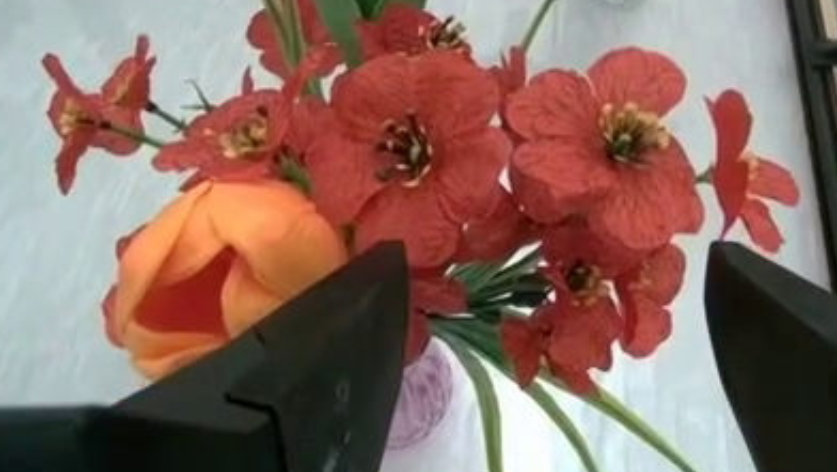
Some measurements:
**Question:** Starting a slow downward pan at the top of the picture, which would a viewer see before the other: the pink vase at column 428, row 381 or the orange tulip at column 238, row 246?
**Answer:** the orange tulip

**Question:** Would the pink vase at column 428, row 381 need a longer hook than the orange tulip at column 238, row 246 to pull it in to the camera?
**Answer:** yes

